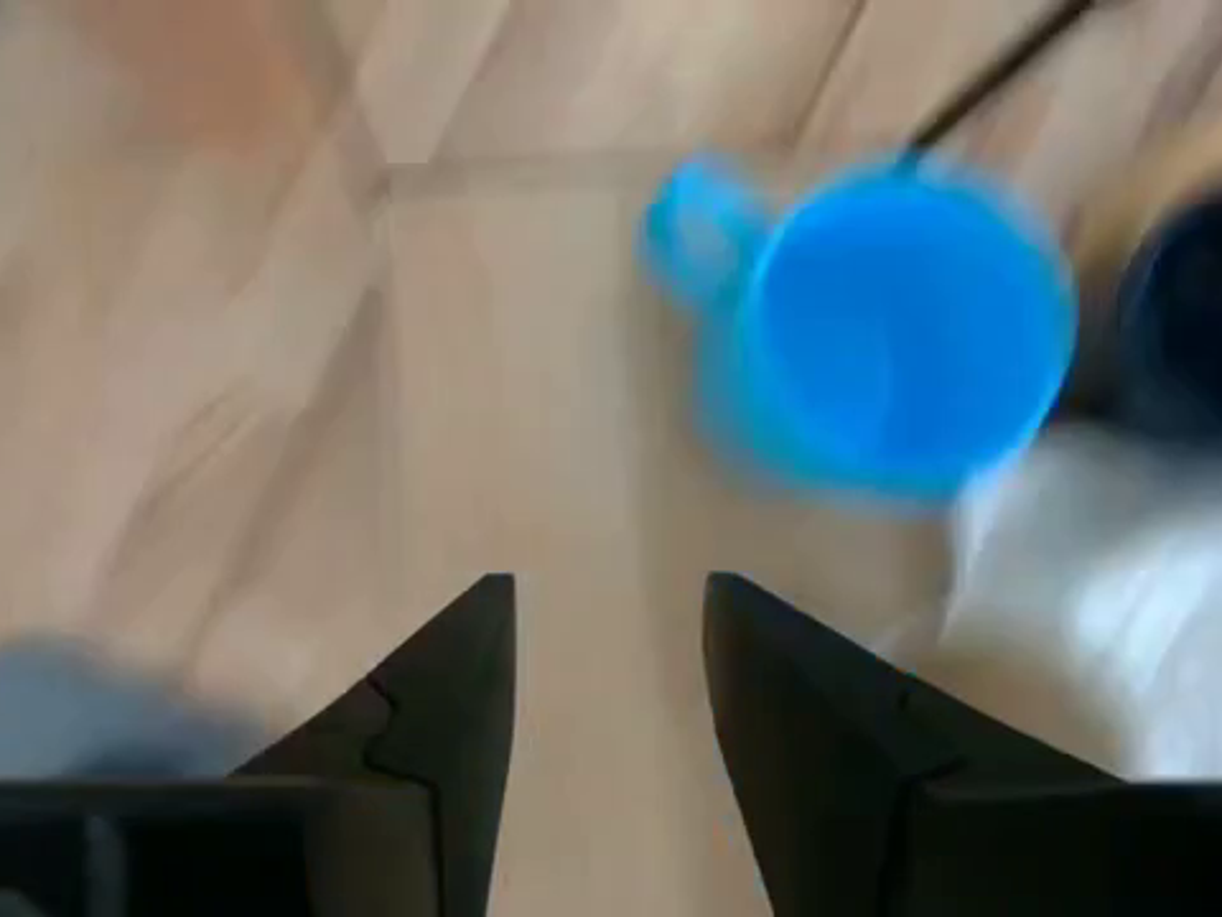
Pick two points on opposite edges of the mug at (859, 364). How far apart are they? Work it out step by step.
Actual span: about 8.5 cm
Opposite edges: (857, 172), (861, 491)
Apparent span = sqrt((861 - 857)^2 + (491 - 172)^2) = 319 px
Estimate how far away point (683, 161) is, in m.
0.33
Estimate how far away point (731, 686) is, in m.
0.10
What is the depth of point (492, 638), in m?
0.09
